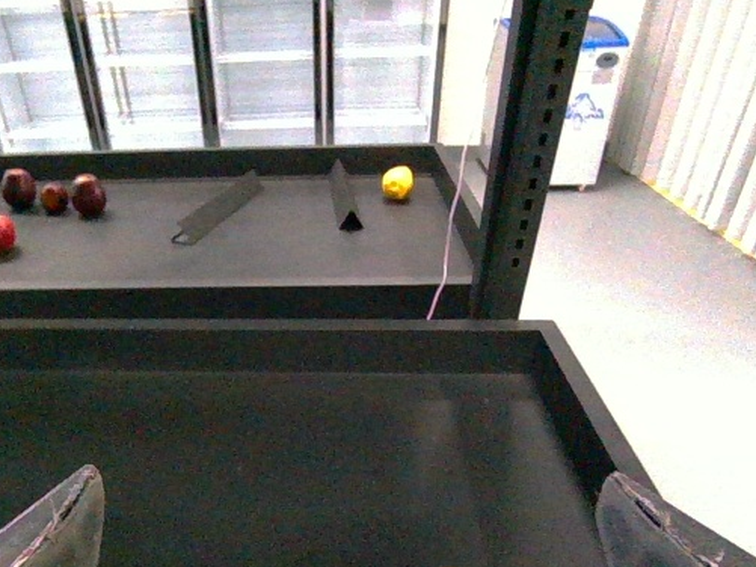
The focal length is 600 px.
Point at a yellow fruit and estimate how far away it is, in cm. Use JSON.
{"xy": [399, 180], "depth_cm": 132.7}
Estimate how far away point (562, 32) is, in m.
0.634
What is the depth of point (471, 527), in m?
0.602
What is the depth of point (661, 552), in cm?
8.3
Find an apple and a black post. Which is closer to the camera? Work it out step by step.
Apple: at (17, 180), depth ≈ 136.5 cm
Black post: at (550, 17), depth ≈ 61.7 cm
Compare the depths: 61.7 < 136.5
Answer: black post
